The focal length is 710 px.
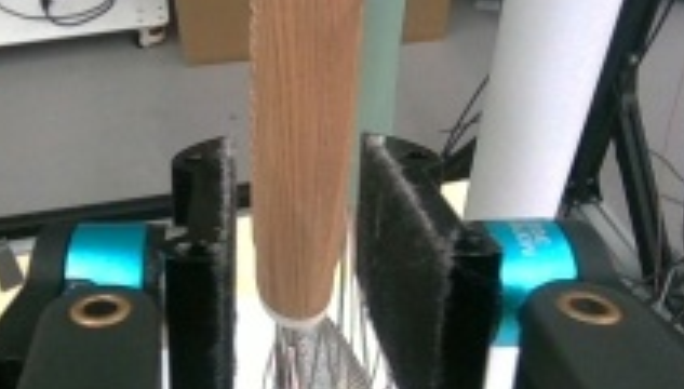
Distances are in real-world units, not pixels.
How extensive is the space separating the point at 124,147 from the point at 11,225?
0.327 metres

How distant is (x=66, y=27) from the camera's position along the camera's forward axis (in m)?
1.844

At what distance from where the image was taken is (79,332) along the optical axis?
0.061 m

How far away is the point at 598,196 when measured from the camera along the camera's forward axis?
1.536 m

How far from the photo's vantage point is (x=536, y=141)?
0.141 meters

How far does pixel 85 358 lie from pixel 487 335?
1.71 inches

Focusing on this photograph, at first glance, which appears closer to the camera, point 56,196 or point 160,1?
point 56,196

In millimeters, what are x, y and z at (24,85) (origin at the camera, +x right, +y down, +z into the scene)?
(-837, -287, 1753)

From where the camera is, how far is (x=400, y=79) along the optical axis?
6.140 feet

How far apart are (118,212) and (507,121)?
4.553 feet

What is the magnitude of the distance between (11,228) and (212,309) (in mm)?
1452

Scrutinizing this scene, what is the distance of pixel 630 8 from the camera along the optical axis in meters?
1.261

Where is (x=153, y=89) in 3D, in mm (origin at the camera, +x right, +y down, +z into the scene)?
(-483, -271, 1760)

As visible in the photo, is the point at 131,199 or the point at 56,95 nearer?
the point at 131,199

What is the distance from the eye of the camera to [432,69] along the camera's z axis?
1903mm

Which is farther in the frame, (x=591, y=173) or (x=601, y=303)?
(x=591, y=173)

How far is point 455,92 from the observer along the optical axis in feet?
6.013
